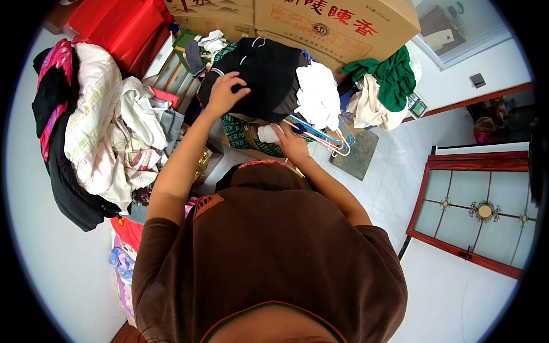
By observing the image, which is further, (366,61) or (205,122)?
(366,61)

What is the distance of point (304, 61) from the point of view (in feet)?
1.699

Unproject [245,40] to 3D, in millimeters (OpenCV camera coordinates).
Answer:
(-98, -408, 480)

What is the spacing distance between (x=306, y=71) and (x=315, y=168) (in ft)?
1.033

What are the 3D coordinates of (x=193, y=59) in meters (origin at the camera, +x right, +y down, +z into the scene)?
(-0.358, -0.450, 0.611)

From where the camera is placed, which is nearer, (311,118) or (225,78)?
(225,78)

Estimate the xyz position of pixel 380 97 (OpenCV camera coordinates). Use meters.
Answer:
(0.363, -0.222, 0.494)

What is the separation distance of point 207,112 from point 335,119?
0.417 m

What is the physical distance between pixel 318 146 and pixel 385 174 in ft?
2.547

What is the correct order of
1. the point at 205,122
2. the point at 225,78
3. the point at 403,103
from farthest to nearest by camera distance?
the point at 403,103 → the point at 225,78 → the point at 205,122

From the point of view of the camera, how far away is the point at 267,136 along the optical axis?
583 millimetres

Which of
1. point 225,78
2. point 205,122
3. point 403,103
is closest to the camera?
point 205,122

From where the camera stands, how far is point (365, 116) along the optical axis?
0.589 m

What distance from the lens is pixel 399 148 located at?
5.151 ft

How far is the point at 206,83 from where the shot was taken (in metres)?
0.464

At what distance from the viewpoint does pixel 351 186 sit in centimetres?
145.8

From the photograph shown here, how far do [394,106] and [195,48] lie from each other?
840mm

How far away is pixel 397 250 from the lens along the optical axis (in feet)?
5.565

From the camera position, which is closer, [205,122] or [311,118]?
[205,122]

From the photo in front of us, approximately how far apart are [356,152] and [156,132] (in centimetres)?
142.9

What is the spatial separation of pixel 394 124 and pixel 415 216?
1763mm

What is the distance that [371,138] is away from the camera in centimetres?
140.8

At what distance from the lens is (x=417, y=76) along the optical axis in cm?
49.4
